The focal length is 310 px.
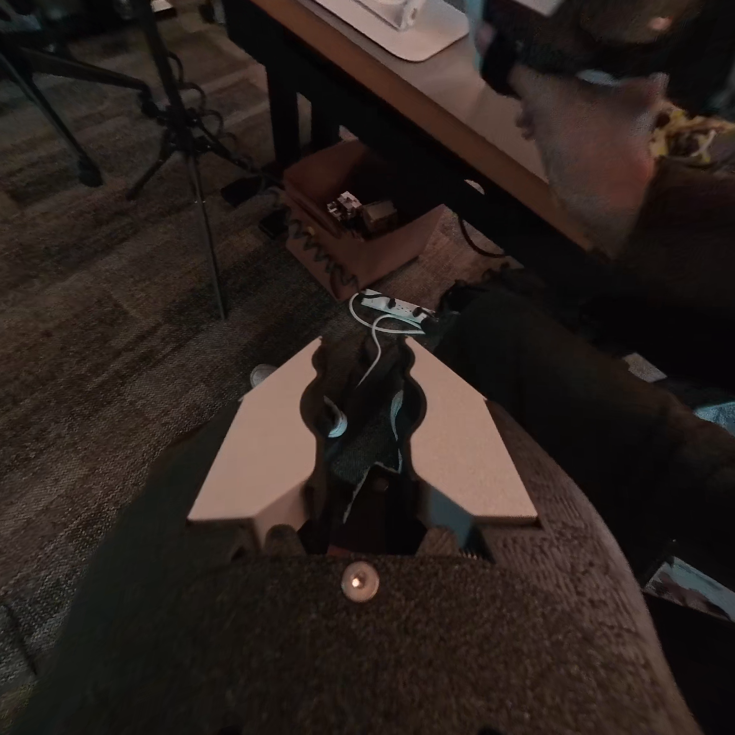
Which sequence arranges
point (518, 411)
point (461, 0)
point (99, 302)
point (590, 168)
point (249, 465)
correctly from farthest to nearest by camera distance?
1. point (99, 302)
2. point (461, 0)
3. point (518, 411)
4. point (590, 168)
5. point (249, 465)

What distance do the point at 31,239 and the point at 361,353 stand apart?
40.83 inches

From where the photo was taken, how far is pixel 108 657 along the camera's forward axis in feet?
0.145

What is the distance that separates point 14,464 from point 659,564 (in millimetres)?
1156

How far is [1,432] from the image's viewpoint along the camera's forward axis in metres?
0.736

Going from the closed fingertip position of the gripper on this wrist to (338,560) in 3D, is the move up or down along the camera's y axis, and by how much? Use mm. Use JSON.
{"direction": "down", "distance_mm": 47}

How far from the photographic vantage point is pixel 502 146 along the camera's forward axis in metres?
0.345

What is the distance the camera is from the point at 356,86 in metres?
0.469

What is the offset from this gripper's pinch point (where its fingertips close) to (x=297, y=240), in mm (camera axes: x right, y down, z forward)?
(-212, -370, 784)

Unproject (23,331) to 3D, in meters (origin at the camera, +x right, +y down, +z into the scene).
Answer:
(-0.919, -0.097, 0.823)

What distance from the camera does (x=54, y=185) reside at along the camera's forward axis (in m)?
0.993

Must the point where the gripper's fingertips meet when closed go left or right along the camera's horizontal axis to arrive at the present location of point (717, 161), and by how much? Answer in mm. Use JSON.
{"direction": "right", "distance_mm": 373}

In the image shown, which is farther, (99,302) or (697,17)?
(99,302)

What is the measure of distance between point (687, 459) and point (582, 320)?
0.269m

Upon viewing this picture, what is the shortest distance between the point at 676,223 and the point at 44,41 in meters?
1.853

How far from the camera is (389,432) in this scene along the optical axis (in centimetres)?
90.3

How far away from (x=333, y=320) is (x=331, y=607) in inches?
38.39

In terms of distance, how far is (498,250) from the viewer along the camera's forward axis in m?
1.233

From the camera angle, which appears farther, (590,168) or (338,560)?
(590,168)

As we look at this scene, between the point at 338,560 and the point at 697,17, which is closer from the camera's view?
the point at 338,560

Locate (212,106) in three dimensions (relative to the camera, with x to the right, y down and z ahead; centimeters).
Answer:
(-62.4, -105.2, 124.3)

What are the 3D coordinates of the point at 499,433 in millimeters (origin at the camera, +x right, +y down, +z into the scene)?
(35, 18, 83)

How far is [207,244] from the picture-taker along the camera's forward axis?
32.81 inches

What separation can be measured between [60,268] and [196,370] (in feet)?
1.685

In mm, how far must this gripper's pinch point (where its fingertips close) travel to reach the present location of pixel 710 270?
247

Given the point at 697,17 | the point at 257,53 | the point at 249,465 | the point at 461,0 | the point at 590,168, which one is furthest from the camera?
the point at 257,53

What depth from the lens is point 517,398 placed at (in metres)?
0.325
